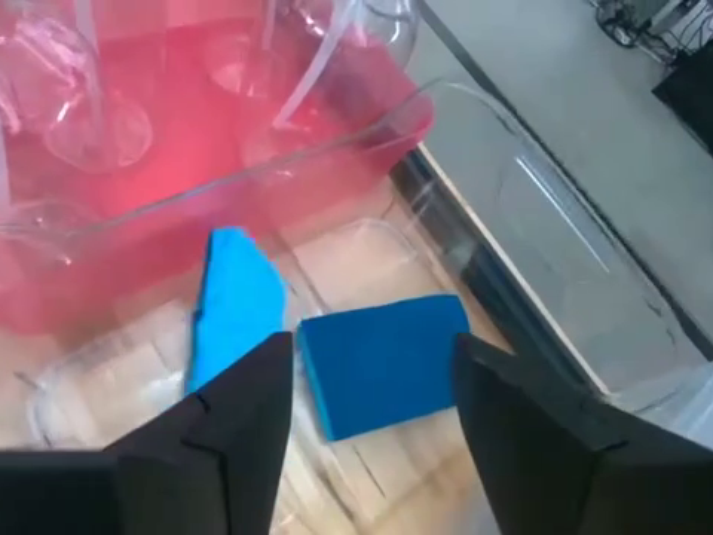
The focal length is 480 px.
* **distance camera to the spot at (275,439):** 8.5 centimetres
* **spatial distance the pink bin seen at (149,134) to the spot at (672,232):** 216.0 centimetres
* **the pink bin seen at (149,134) camera depth:** 28.1 centimetres
* **d(the spot at (585,394), the spot at (275,439)):** 5.2 centimetres
* **more distant: the spot at (232,431) or the spot at (119,101):** the spot at (119,101)
* **shallower of the spot at (585,394) and the spot at (437,48):** the spot at (585,394)
* **camera depth of the spot at (352,254):** 29.7 centimetres
